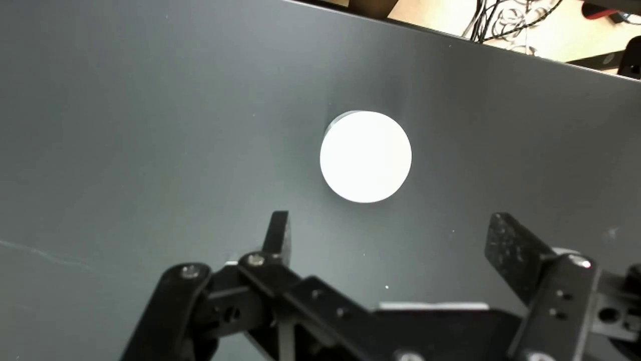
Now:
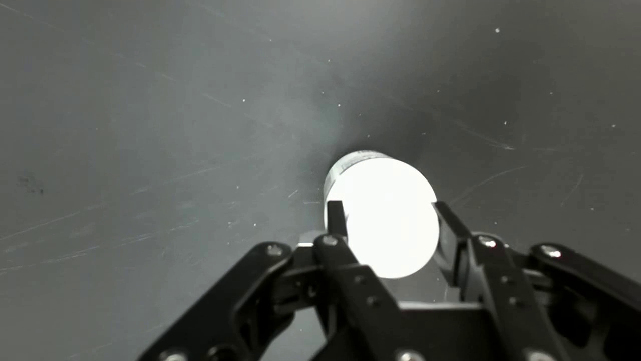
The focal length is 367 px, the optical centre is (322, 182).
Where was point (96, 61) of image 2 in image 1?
[97, 334]
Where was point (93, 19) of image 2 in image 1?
[91, 307]
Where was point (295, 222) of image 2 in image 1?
out of view
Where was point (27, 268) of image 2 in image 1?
out of view
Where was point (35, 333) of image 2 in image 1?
out of view
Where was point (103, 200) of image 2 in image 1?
out of view
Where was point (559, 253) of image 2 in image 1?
on the gripper
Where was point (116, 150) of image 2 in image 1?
out of view
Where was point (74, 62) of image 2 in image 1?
[81, 336]
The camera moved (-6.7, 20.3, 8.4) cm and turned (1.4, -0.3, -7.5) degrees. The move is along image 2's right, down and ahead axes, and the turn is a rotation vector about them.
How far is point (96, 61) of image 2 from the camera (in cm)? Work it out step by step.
Match in image 1: (97, 334)
Lens distortion: small
With the camera's turn undone = (97, 334) rotated by (-1.4, 0.3, 7.5) degrees = (79, 313)
Parallax in y = 313 − 61 = 252 px
Pixels from centre = 313 − 182 = 131 px
Depth = (focal length × move down − pixels from centre × move ahead) ÷ parallax = (367 × 20.3 − 131 × 8.4) ÷ 252 = (7450.1 − 1100.4) ÷ 252 = 6349.7 ÷ 252 = 25.2 cm
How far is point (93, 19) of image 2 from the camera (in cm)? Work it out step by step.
Match in image 1: (91, 307)
Lens distortion: small
With the camera's turn undone = (91, 307) rotated by (-1.4, 0.3, 7.5) degrees = (77, 285)
Parallax in y = 285 − 19 = 266 px
Pixels from centre = 285 − 182 = 103 px
Depth = (focal length × move down − pixels from centre × move ahead) ÷ parallax = (367 × 20.3 − 103 × 8.4) ÷ 266 = (7450.1 − 865.2) ÷ 266 = 6584.9 ÷ 266 = 24.8 cm
